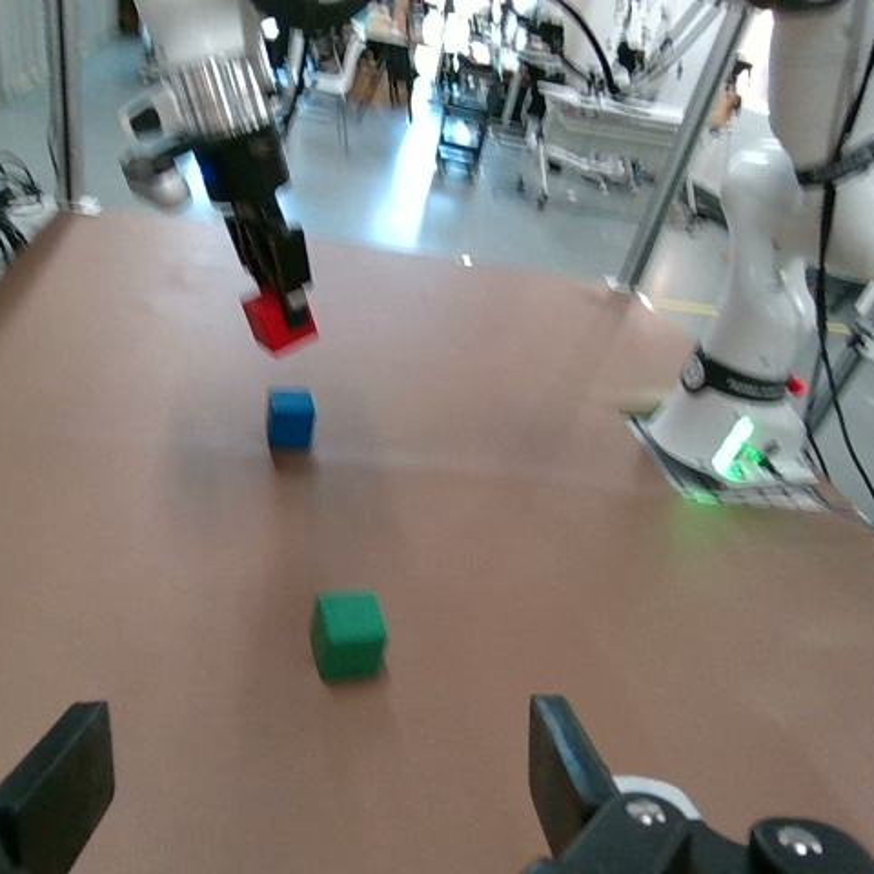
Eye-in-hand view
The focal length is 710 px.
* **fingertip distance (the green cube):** 16 in
